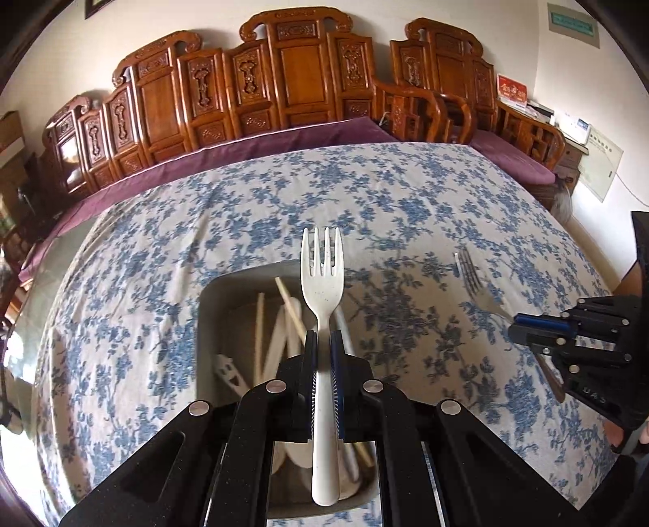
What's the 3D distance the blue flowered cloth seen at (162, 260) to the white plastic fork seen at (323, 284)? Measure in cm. around 30.7 centimeters
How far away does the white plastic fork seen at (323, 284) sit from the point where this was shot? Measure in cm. around 14.0 centimeters
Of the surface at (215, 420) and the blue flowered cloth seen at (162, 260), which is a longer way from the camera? the blue flowered cloth seen at (162, 260)
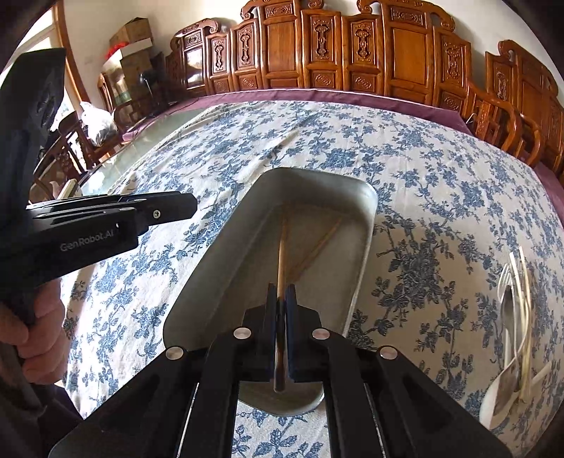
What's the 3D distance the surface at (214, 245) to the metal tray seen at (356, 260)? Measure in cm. around 13.4 centimeters
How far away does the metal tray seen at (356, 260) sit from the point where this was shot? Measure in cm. around 20.6 centimeters
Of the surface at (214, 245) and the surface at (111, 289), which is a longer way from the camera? the surface at (111, 289)
